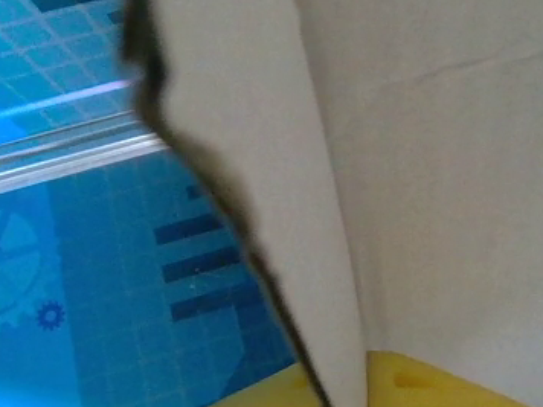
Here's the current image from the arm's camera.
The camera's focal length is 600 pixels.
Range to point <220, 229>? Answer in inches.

27.0 inches

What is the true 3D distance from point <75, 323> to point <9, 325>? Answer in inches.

2.7 inches

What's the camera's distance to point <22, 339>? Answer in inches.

26.8 inches

